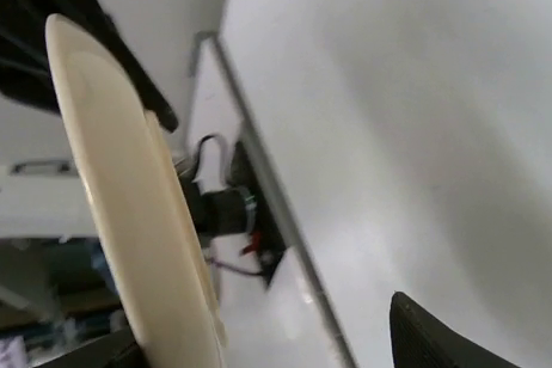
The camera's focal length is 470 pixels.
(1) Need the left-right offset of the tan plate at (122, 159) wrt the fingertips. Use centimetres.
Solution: 3.9 cm left
